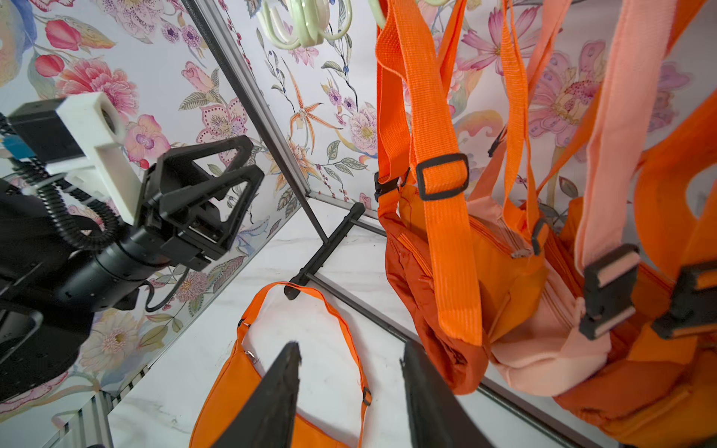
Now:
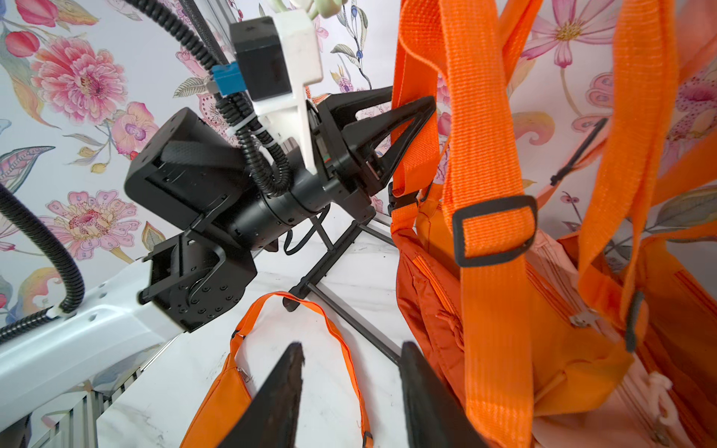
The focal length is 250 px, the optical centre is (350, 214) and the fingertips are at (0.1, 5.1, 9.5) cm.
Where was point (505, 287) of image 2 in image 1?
[454, 216]
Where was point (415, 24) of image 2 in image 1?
[385, 49]
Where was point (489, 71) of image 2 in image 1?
[430, 77]
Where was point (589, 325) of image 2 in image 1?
[523, 255]
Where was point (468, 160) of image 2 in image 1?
[423, 131]
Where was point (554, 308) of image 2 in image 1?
[502, 251]
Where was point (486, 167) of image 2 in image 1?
[434, 136]
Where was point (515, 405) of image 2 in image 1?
[469, 304]
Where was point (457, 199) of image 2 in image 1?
[418, 157]
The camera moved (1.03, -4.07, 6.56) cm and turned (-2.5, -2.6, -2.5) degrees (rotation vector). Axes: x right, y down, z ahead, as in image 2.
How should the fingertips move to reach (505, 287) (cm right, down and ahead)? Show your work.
In image 1: (454, 216)
Lens distortion: small
Without the rotation = (454, 216) rotated by (2.5, 2.6, 2.5) degrees = (468, 210)
Disparity in y = 210 - 287 = -77 px
Pixels from centre = 210 - 214 = -4 px
Depth = (focal length * move down - pixels from centre * move ahead) / disparity = (250 * (-4.07) - (-4) * 6.56) / (-77) = (-1017.5 - (-26.24)) / (-77) = -991.26 / (-77) = 12.9 cm
Right of the camera ≈ 8.0 cm
Down from the camera ≈ 3.5 cm
From the fingertips = (right, down, depth) - fingertips = (8.0, 3.5, 12.9) - (0.1, 5.1, 9.5) = (7.9, -1.6, 3.4) cm
Between the fingers? no
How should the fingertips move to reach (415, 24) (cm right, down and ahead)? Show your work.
In image 1: (385, 49)
Lens distortion: small
Without the rotation = (385, 49) rotated by (2.5, 2.6, 2.5) degrees = (406, 33)
Disparity in x = 406 - 415 = -9 px, too small to triangulate
Depth by eye ≈ 11.6 cm
Right of the camera ≈ 3.0 cm
Down from the camera ≈ -8.2 cm
From the fingertips = (right, down, depth) - fingertips = (3.0, -8.2, 11.6) - (0.1, 5.1, 9.5) = (2.9, -13.3, 2.1) cm
Between the fingers? no
